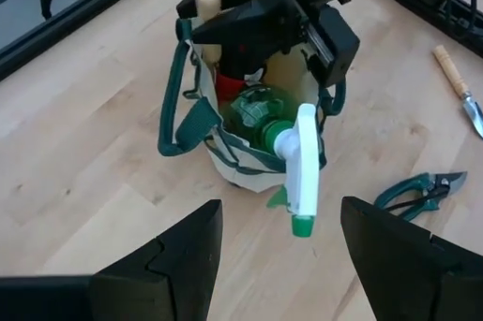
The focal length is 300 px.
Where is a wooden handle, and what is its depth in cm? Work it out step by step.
Pixel: (460, 87)
Endpoints: (436, 46), (464, 94)
Span in the image = sqrt((464 - 436)**2 + (94 - 46)**2) = 56 px
True span ~ 9.2 cm
Distance from the camera = focal length * true span / span in the image = 300 * 9.2 / 56 = 49.3 cm
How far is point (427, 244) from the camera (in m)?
0.068
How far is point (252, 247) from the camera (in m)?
0.346
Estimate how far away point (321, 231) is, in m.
0.366
